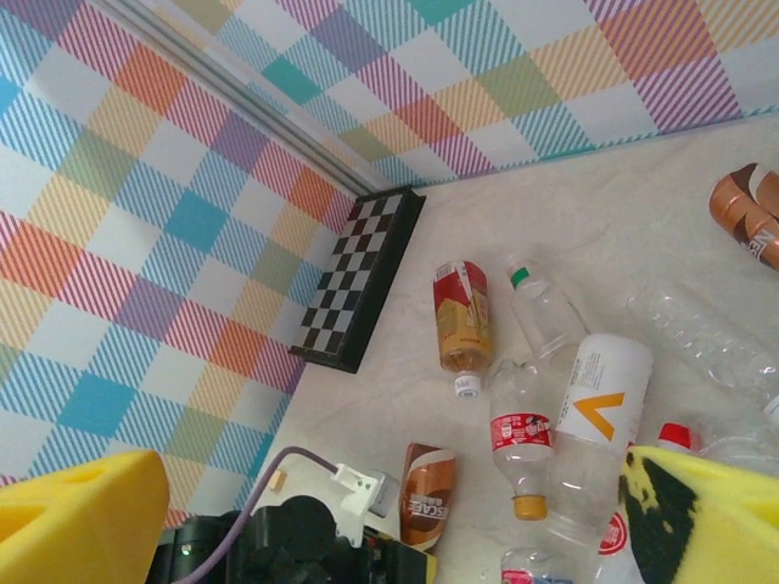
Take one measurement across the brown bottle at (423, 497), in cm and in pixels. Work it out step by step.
Real size ≈ 5.5 cm
Edge pixels: (400, 495), (450, 501)
Size in pixels = √((450 - 400)² + (501 - 495)²) = 50 px
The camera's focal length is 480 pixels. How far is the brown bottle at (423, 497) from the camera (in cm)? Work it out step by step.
Distance = focal length × real size / size in pixels = 480 × 5.5 / 50 = 52.8 cm
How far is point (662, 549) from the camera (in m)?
0.080
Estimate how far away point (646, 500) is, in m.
0.084
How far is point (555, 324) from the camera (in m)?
0.511
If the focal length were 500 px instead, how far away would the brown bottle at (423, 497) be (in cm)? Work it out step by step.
Distance = focal length × real size / size in pixels = 500 × 5.5 / 50 = 55.0 cm
